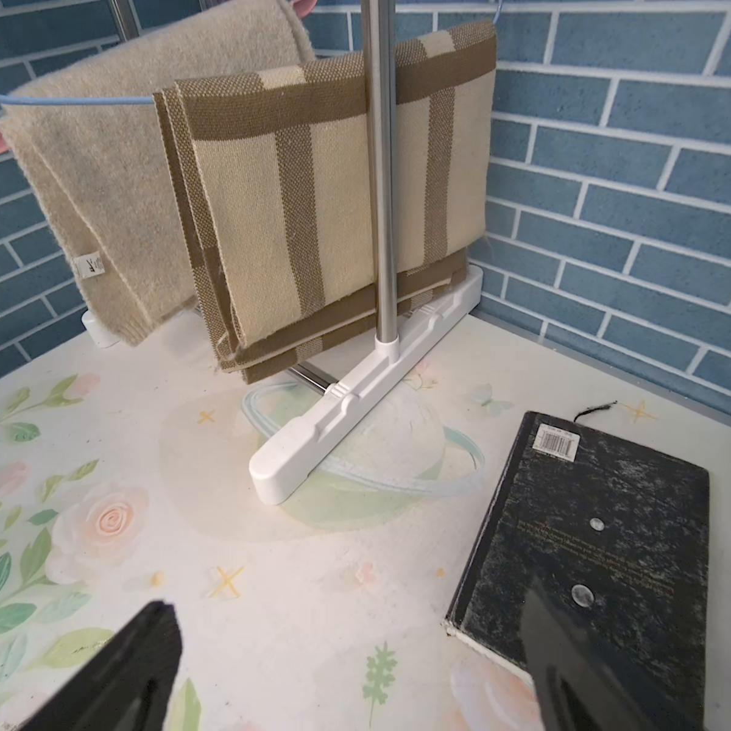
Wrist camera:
- Lining up with the striped cloth at (263, 135) — what's the left/right and up/down move for the gripper? Answer in a sentence.
- To center the striped cloth at (263, 135) on the tool axis, the gripper moves 54 mm to the left and 101 mm up.
- What is the projected distance from the fingertips to the black book at (596, 521) along the approach direction? Answer in a sentence.
- The remaining forward travel before the fingers are even with the black book at (596, 521) is 188 mm.
- What side-to-side motion aligns the claw with the black book at (596, 521)? Answer in a sentence.
- The left/right displacement of the black book at (596, 521) relative to the tool tip is 205 mm to the right.
- How far is the striped cloth at (263, 135) beyond where the jaws currently end, along the gripper axis? Answer in a sentence.
- The gripper's remaining advance to be level with the striped cloth at (263, 135) is 250 mm.
